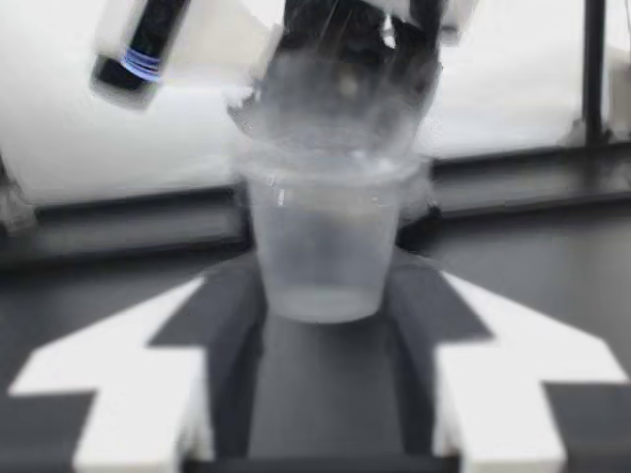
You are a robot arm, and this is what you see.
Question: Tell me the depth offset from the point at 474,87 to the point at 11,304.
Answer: About -29.2 centimetres

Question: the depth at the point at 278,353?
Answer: About 45.3 centimetres

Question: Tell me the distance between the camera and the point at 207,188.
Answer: About 79.3 centimetres

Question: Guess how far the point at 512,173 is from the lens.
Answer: About 70.6 centimetres

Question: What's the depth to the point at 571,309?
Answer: About 45.2 centimetres

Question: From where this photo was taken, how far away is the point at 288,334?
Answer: About 47.4 centimetres

